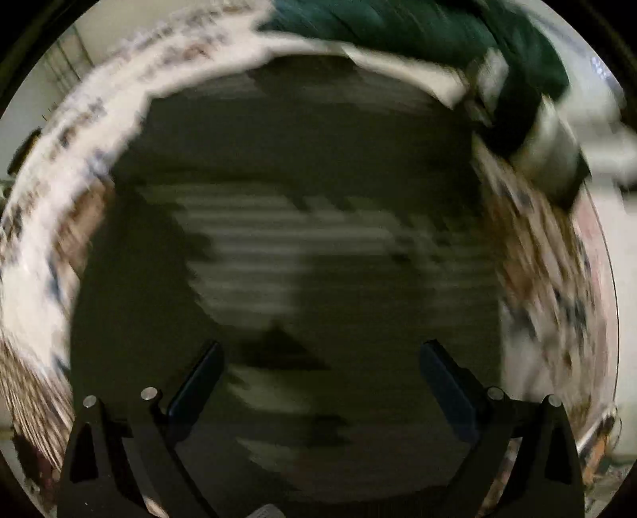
**Question:** Point 147,174 and point 460,155: which one is nearer to the camera?
**Answer:** point 147,174

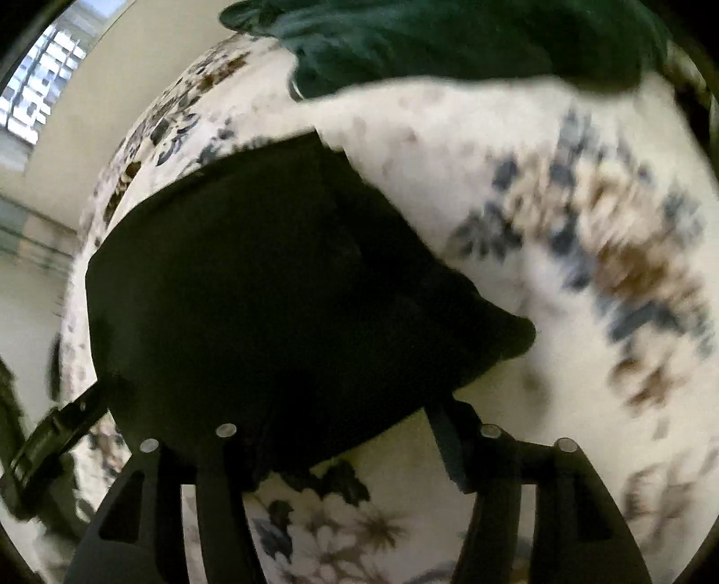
**Question:** Point 465,443 and point 490,493: which one is nearer to the camera?
**Answer:** point 490,493

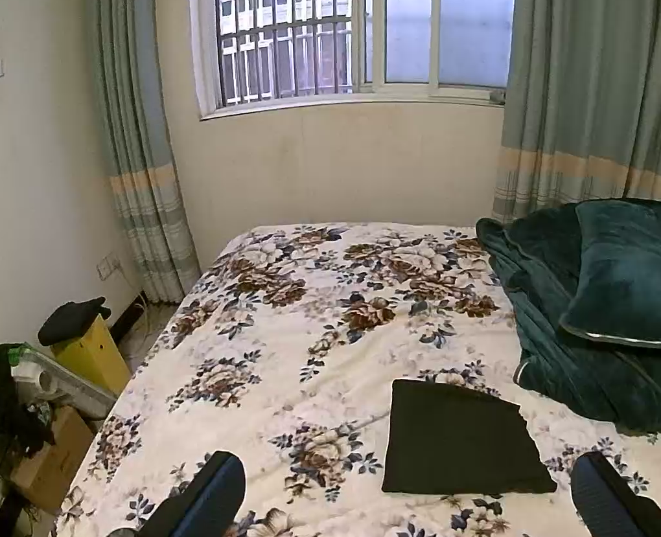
**Question:** Point 599,137 and point 535,514: which one is nearer to the camera?
**Answer:** point 535,514

